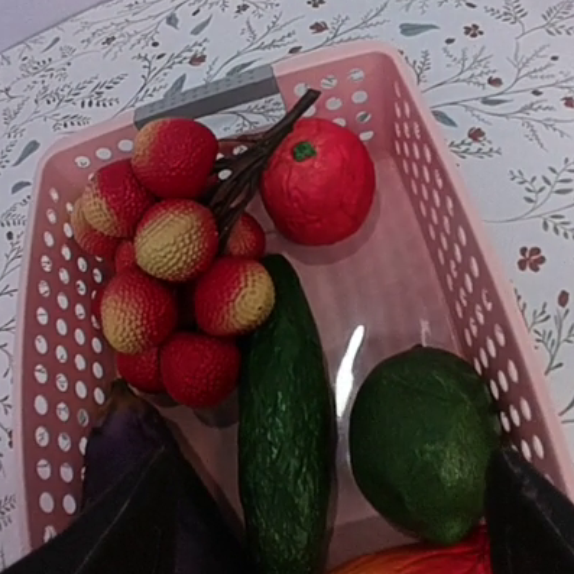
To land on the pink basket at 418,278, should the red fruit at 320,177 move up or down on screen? Down
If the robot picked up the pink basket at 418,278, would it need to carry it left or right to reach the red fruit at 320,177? Left
